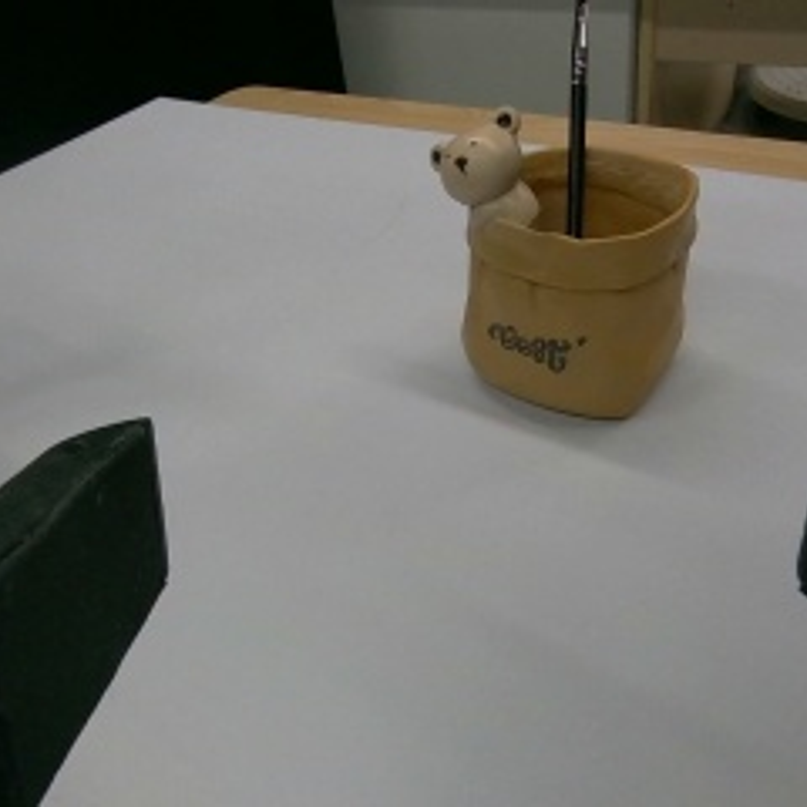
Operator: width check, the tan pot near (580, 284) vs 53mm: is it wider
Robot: Yes
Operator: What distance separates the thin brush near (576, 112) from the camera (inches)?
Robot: The camera is 11in from the thin brush near (576, 112).
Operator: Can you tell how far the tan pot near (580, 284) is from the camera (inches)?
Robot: It's 9in away.
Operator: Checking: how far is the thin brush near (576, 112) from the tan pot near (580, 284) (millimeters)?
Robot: About 78mm.
